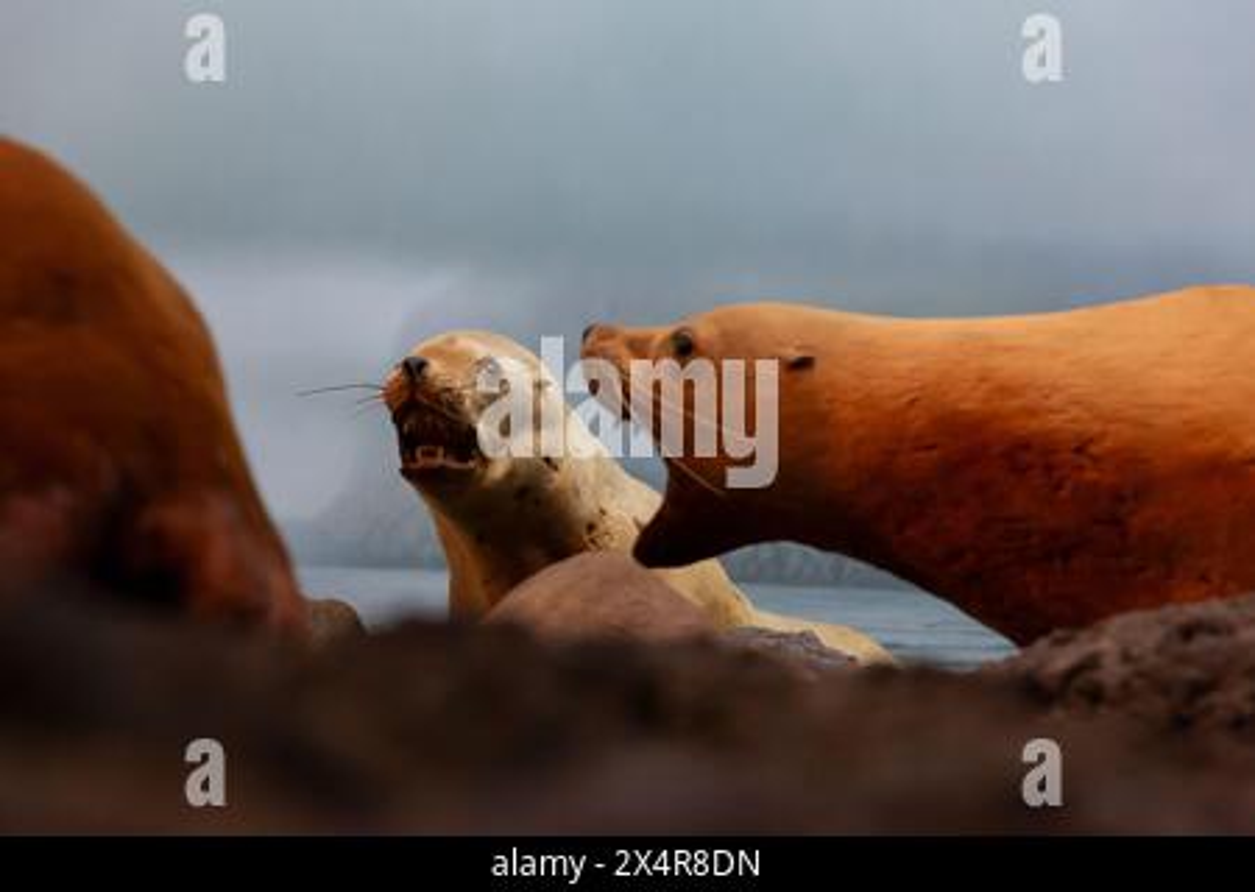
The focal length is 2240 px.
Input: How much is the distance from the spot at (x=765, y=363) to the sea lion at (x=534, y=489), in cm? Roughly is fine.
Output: I get 83 centimeters.
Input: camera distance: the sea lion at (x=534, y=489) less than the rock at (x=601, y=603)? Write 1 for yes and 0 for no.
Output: 0
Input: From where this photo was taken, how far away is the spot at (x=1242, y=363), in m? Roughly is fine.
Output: Roughly 2.83 meters.
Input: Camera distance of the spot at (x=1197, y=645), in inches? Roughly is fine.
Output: Roughly 78 inches from the viewpoint.
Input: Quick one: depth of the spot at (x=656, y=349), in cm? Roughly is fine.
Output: The camera is 305 centimeters from the spot at (x=656, y=349).
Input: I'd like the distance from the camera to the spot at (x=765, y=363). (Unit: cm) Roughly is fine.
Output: 298 centimeters or so.
